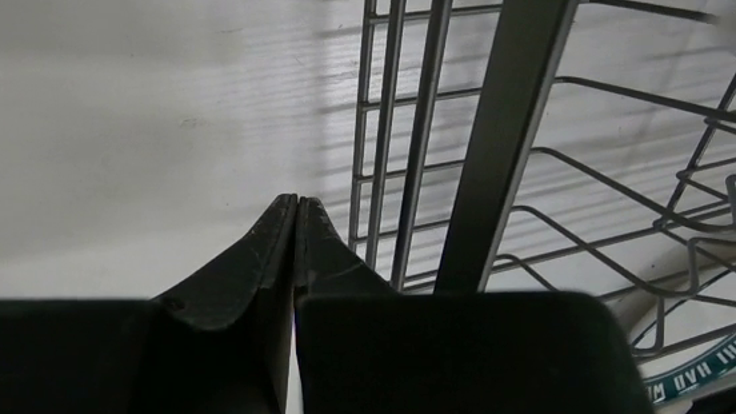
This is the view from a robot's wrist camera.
The left-right offset of the dish rack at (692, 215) with respect to the end effector is 250 mm to the right.
The dish rack appears at a camera distance of 333 mm.
